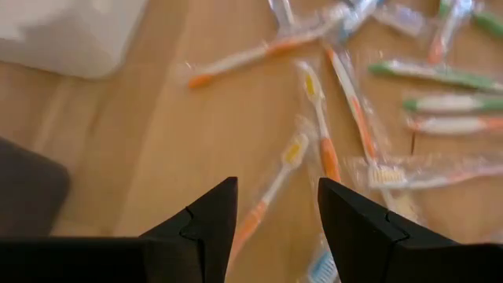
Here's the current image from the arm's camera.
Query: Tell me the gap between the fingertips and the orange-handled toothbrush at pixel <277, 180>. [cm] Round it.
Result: 11 cm
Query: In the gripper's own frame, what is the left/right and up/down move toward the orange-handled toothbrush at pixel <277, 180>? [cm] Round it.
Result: right 1 cm; down 5 cm
